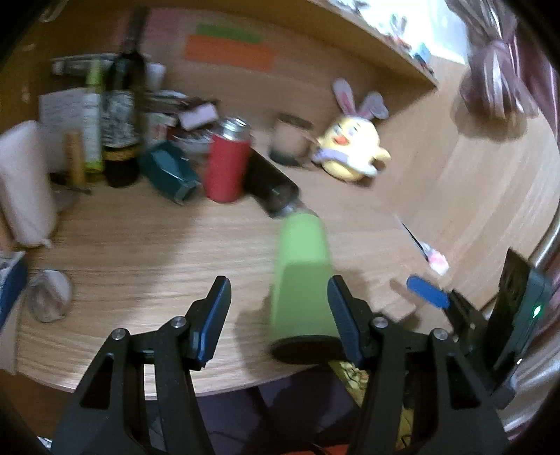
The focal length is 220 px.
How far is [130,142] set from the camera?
0.252 m

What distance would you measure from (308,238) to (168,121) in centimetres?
32.5

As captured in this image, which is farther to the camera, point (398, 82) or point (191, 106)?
point (398, 82)

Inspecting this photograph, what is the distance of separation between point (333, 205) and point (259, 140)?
0.870 ft

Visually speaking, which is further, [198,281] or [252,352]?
[198,281]

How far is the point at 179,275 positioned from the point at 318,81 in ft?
1.794

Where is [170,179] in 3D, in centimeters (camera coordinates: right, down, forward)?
(-15.5, -6.8, 27.3)

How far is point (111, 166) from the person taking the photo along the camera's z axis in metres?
0.254

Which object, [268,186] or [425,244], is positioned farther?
[425,244]

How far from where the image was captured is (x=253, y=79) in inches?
16.39

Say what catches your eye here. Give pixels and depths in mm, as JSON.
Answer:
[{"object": "green cup", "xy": [303, 277], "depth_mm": 191}, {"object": "wooden desk", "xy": [140, 252], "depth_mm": 216}]

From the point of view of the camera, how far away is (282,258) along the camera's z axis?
224 millimetres

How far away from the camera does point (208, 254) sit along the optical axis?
0.250 metres

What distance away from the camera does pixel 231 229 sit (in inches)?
11.69

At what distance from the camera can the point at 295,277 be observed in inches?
7.55

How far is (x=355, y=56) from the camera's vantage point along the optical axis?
0.429 m

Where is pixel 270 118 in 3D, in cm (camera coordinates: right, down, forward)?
(-2.5, -28.1, 50.5)

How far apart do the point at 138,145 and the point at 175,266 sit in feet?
0.700
